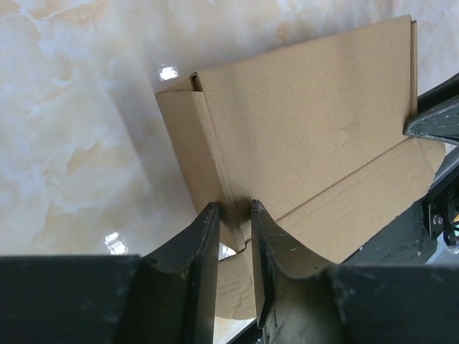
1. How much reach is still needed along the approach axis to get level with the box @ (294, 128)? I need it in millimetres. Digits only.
34
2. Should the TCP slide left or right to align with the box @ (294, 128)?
right
